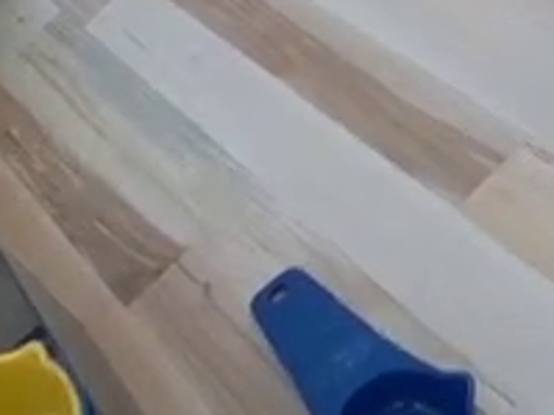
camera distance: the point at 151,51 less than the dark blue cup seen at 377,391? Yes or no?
No
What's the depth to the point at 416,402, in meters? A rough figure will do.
0.34
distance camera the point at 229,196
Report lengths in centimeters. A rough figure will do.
44
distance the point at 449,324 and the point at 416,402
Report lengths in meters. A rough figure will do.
0.04
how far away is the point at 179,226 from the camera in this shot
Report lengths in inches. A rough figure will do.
17
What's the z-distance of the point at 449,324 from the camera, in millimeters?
363
